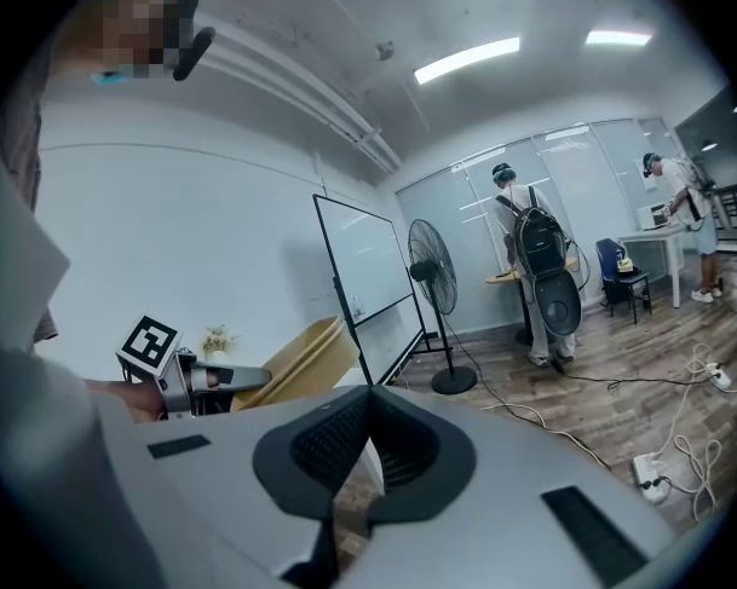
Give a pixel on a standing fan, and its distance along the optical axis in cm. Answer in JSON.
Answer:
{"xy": [431, 272], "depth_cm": 141.9}

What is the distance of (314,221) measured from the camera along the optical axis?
1.49 meters

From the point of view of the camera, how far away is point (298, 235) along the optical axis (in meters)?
1.32

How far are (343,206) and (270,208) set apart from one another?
54.4 centimetres

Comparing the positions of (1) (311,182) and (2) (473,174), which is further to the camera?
(2) (473,174)

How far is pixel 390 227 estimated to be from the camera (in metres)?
2.05

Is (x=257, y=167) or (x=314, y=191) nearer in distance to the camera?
(x=257, y=167)

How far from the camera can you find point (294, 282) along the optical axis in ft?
3.94

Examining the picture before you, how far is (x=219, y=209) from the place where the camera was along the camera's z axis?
84.4cm

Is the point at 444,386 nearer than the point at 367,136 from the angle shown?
Yes

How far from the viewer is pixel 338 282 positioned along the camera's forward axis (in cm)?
110.7

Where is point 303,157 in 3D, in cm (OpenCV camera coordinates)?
(-66.3, -137.0, 154.1)

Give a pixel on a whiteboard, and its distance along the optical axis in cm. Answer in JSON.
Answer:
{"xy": [362, 272], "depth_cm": 135.0}

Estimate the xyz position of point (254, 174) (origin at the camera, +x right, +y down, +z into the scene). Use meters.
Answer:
(-0.827, -0.863, 1.070)

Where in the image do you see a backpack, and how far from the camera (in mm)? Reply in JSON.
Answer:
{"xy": [533, 249], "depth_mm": 989}

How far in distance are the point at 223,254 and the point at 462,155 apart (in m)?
3.05

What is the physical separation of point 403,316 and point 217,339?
7.022ft

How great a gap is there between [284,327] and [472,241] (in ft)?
8.16

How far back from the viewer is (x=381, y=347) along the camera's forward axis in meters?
1.86

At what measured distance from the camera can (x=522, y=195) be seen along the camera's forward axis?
3.395 ft
